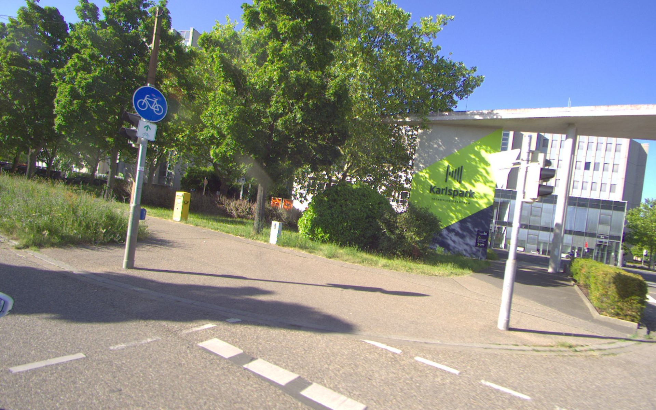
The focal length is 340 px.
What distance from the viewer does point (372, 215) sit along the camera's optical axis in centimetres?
1475

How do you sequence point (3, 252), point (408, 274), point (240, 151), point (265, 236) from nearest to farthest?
point (3, 252)
point (408, 274)
point (240, 151)
point (265, 236)

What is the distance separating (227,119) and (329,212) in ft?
18.4

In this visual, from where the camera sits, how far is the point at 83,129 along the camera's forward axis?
17.8 meters

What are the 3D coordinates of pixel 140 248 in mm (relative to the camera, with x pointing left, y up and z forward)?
(4472, -786, 7999)

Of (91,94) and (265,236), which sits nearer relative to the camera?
(265,236)

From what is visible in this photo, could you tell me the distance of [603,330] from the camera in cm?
693

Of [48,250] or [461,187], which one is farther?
[461,187]

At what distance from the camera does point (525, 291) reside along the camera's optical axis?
1027 cm

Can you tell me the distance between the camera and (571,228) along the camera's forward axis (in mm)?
43900

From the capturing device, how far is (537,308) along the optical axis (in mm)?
8180

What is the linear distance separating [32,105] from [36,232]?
24.8m

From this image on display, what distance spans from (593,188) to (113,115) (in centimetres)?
9274

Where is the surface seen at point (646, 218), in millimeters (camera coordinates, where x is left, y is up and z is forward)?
(-46528, -577, 49469)

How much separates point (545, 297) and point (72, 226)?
40.6 feet

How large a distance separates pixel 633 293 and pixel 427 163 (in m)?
14.6

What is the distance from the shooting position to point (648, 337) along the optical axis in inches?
273

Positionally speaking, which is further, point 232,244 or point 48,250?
point 232,244

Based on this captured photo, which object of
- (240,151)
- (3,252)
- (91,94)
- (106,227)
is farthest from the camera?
(91,94)

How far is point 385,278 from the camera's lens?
865 centimetres

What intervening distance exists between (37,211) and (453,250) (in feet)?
59.9

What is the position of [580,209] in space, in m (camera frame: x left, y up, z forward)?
(-32.47, 0.59, 43.67)

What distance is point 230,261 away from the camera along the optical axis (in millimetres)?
8021
